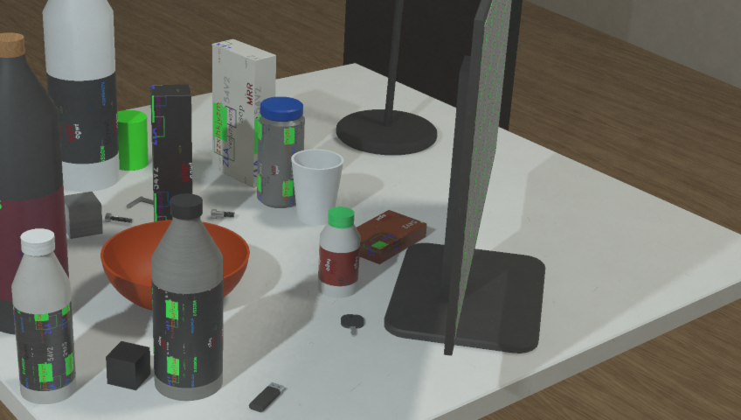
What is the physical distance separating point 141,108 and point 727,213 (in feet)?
8.19

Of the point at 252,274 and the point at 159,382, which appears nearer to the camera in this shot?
the point at 159,382

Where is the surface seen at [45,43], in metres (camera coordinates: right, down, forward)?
(-0.414, -0.212, 1.533)

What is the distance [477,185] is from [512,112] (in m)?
3.46

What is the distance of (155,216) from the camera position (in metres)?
1.45

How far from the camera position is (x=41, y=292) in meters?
1.11

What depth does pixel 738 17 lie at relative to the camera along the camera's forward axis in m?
4.95

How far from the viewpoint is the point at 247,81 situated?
1582 mm

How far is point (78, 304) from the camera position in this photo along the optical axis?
1330mm

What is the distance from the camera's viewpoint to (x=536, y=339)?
4.249ft

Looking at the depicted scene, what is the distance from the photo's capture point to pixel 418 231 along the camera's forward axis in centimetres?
150.6

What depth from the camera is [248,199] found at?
160.2cm

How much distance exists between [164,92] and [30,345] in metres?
0.38

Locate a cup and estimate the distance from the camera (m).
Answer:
(315, 184), 1.510 m

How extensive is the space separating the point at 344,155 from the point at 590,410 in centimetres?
131.0

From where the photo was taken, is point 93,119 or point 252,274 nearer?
point 252,274

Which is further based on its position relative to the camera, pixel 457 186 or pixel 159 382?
pixel 457 186

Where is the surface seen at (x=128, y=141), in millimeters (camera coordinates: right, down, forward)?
(-331, -94, 1648)
